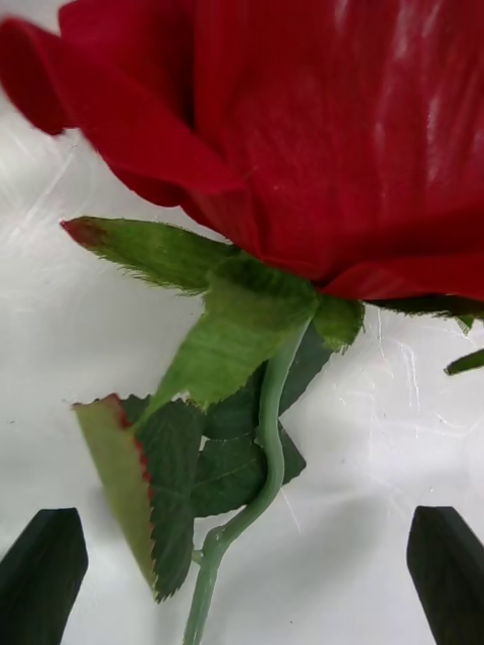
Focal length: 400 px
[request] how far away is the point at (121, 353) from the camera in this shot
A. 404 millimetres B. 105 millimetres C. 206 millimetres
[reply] B
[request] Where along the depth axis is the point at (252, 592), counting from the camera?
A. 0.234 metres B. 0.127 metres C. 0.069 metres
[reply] B
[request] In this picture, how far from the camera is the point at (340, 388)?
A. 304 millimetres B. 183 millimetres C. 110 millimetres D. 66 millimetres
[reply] C
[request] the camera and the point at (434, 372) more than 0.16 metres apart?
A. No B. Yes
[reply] A
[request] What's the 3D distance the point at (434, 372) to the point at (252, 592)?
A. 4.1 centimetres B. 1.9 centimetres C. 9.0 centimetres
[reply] C
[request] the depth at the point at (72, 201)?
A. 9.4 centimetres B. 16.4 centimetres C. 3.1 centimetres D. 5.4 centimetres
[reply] A
